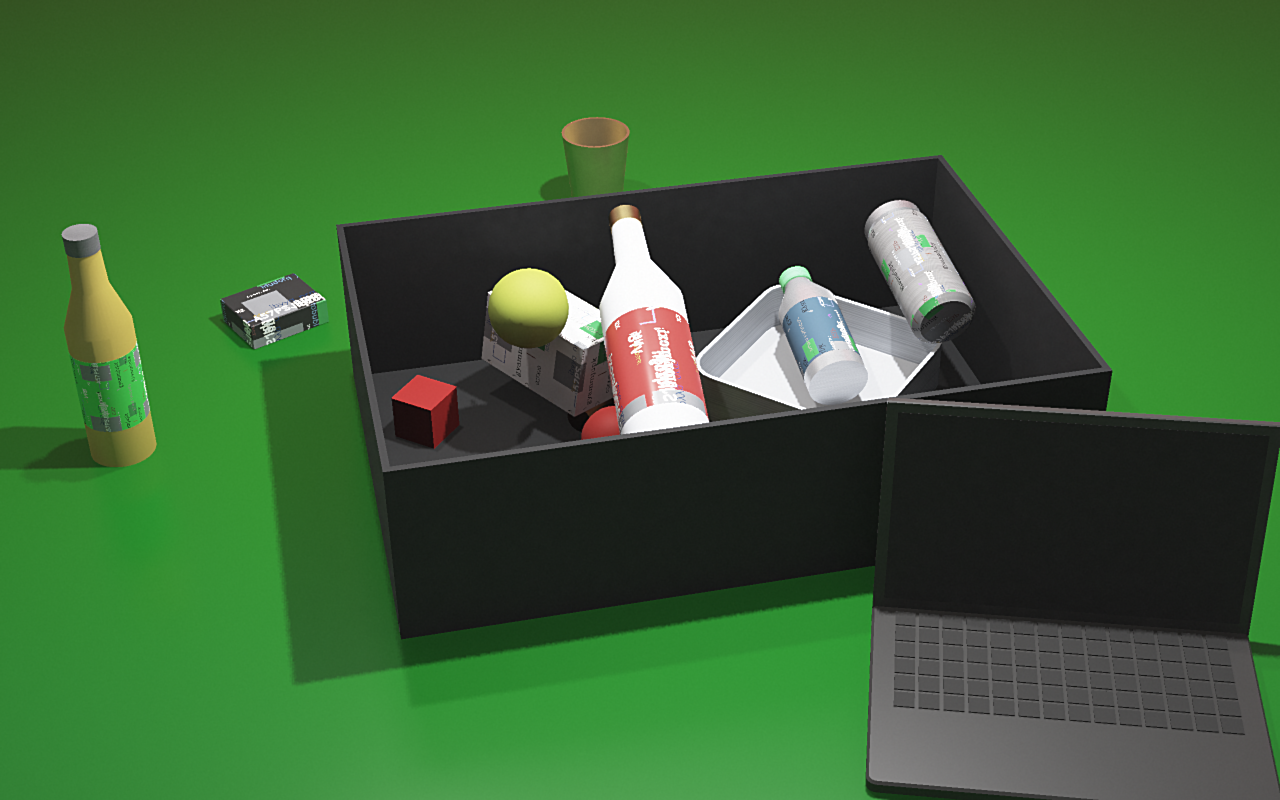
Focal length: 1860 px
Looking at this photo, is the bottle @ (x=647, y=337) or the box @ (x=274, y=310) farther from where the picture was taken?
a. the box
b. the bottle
a. the box
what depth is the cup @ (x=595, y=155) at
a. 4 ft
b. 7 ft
b. 7 ft
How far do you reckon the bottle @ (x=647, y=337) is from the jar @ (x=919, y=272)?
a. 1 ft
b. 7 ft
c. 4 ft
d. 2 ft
a. 1 ft
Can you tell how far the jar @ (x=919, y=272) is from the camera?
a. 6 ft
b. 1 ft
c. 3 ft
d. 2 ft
a. 6 ft
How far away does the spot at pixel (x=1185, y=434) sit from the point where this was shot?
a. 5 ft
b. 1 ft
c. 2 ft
a. 5 ft
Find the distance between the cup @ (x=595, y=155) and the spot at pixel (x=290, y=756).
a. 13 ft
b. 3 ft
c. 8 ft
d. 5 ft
b. 3 ft
